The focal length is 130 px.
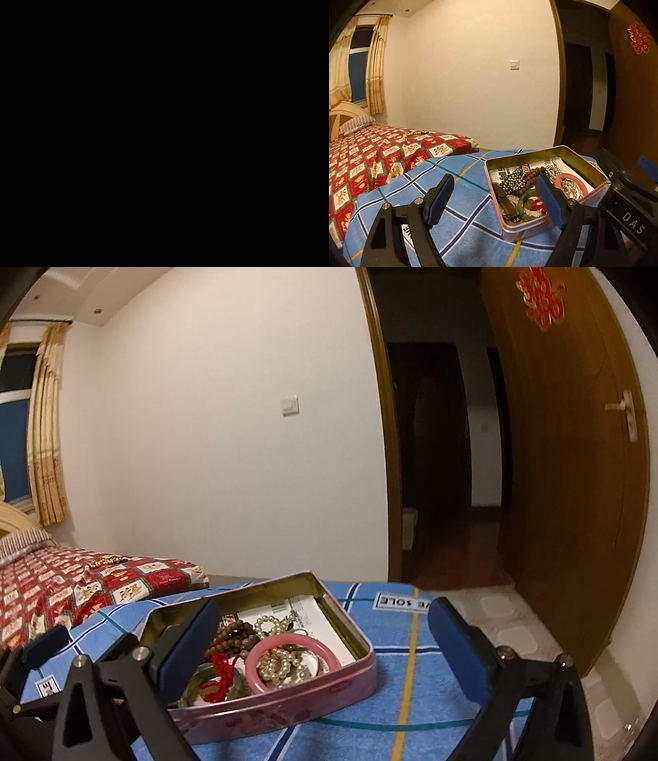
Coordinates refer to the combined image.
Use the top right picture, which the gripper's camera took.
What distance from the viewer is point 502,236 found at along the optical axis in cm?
13.4

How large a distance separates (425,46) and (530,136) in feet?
6.294

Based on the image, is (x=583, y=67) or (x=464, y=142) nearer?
(x=464, y=142)

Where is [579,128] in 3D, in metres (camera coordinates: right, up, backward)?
(1.959, 0.316, -2.444)

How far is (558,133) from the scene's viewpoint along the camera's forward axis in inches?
47.11

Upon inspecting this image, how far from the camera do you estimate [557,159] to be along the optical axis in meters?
0.294

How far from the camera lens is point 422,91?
1530 millimetres

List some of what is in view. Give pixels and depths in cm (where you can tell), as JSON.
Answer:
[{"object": "red patterned quilt", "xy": [380, 154]}, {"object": "gold chain", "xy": [416, 132]}, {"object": "brown wooden bead string", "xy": [532, 175]}, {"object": "brown strap", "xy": [505, 201], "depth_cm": 18.6}, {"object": "open pink tin", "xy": [524, 228], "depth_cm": 11.9}, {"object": "blue plaid cloth", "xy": [462, 215], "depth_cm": 17.3}]

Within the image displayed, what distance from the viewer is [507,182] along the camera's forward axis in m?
0.227

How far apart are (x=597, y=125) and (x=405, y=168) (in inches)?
132.94

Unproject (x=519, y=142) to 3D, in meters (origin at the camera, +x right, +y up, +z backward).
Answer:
(0.270, -0.005, -1.376)

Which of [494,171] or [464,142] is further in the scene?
[464,142]

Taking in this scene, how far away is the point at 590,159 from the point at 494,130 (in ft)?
3.864

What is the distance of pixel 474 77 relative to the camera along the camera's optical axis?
4.089 feet

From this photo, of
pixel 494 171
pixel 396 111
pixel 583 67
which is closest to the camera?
pixel 494 171

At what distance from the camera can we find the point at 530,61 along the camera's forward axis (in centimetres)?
100.9

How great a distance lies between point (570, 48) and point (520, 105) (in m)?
2.233

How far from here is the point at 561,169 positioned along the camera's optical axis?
0.871 feet
